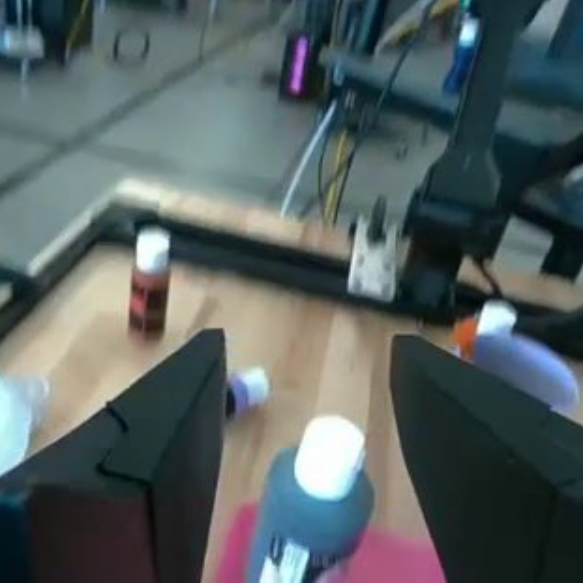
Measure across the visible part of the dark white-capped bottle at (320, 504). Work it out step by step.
Real size ≈ 4.5 cm
Endpoints: (265, 493), (368, 515)
Size in the image = sqrt((368 - 265)^2 + (515 - 493)^2) = 105 px
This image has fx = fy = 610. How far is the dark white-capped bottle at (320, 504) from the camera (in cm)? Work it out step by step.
Distance from the camera = focal length * real size / size in the image = 610 * 4.5 / 105 = 26.1 cm
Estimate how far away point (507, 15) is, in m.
0.511
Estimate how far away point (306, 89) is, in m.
4.288
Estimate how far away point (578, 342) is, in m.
0.622
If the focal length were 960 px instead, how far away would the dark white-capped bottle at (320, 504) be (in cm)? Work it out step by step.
Distance from the camera = focal length * real size / size in the image = 960 * 4.5 / 105 = 41.1 cm
